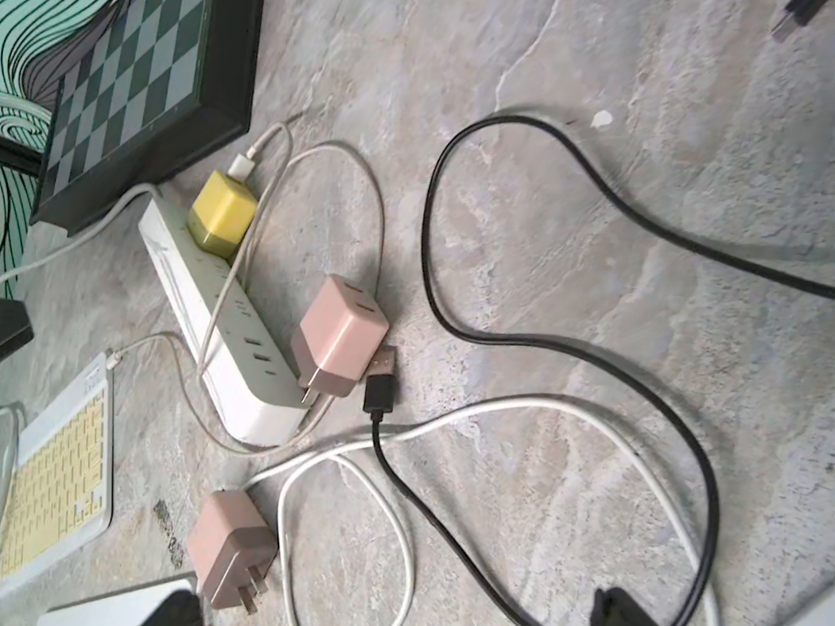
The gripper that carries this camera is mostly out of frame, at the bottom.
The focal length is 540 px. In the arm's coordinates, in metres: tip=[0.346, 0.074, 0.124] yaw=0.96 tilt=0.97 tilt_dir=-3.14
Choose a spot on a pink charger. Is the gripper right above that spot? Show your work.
Pink charger: at (341, 330)
Where the gripper would land: (616, 552)
Gap right in the picture ≈ -0.109 m
Gap up in the picture ≈ 0.086 m
Picture right, in the arm's axes = (cos(yaw), sin(yaw)) = (cos(0.96), sin(0.96)) = (0.574, 0.819)
Picture up, in the arm's axes = (-sin(yaw), cos(yaw)) = (-0.819, 0.574)
Move = gap right × picture right + gap up × picture up = -0.109 × (0.574, 0.819) + 0.086 × (-0.819, 0.574) = (-0.133, -0.040) m
Target = tip + move = (0.346, 0.074) + (-0.133, -0.040) = (0.213, 0.034) m
Distance to move = √((-0.133)² + (-0.040)²) = 0.139 m
Lined up (within 0.02 m)? 0.139 ≥ 0.02, so no
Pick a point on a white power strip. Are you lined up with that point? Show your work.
White power strip: at (256, 393)
Where the gripper would land: (616, 552)
Gap right in the picture ≈ -0.158 m
Gap up in the picture ≈ 0.060 m
Picture right, in the arm's axes = (cos(yaw), sin(yaw)) = (cos(0.96), sin(0.96)) = (0.574, 0.819)
Picture up, in the arm's axes = (-sin(yaw), cos(yaw)) = (-0.819, 0.574)
Move = gap right × picture right + gap up × picture up = -0.158 × (0.574, 0.819) + 0.060 × (-0.819, 0.574) = (-0.140, -0.095) m
Target = tip + move = (0.346, 0.074) + (-0.140, -0.095) = (0.206, -0.021) m
Distance to move = √((-0.140)² + (-0.095)²) = 0.169 m
Lined up (within 0.02 m)? 0.169 ≥ 0.02, so no
